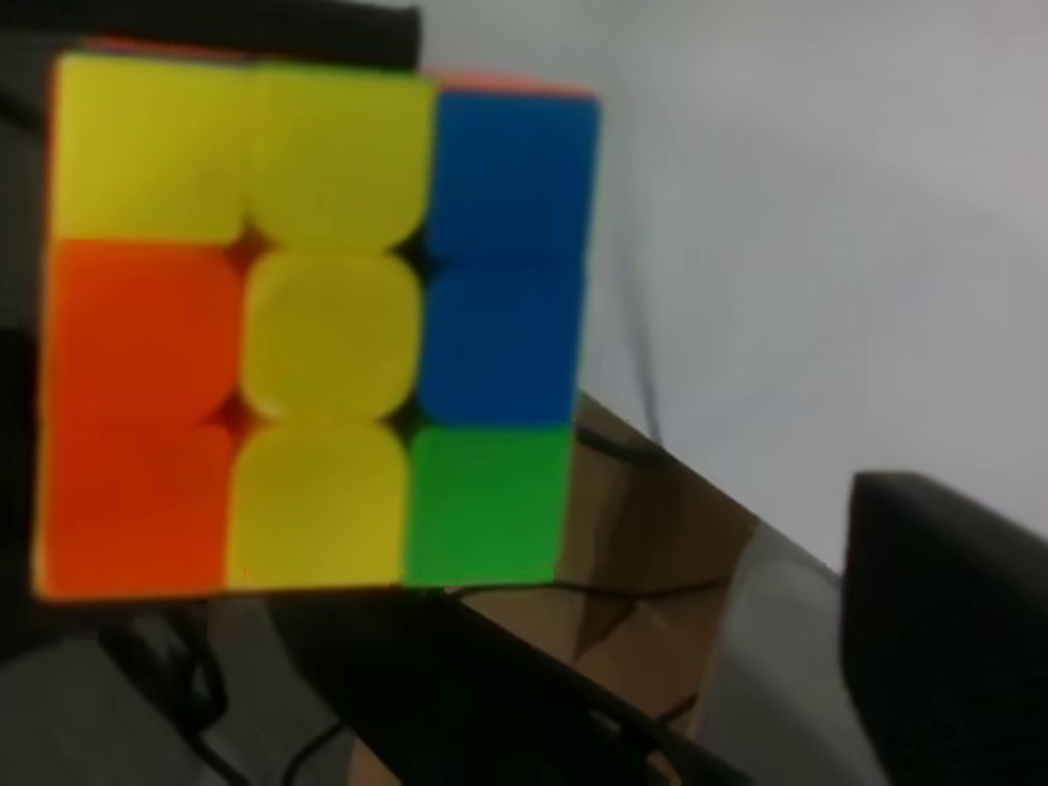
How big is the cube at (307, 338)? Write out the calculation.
Physical size: about 4.9 cm
Opposite edges: (43, 316), (574, 361)
Apparent size = sqrt((574 - 43)^2 + (361 - 316)^2) = 533 px
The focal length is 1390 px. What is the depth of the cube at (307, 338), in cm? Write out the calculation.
Depth = focal length * physical size / apparent size = 1390 * 4.9 / 533 = 12.8 cm
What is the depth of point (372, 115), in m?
0.127
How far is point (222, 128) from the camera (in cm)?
12.4
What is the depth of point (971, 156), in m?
0.378
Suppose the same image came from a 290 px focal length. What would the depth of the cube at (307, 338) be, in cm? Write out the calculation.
Depth = focal length * physical size / apparent size = 290 * 4.9 / 533 = 2.7 cm
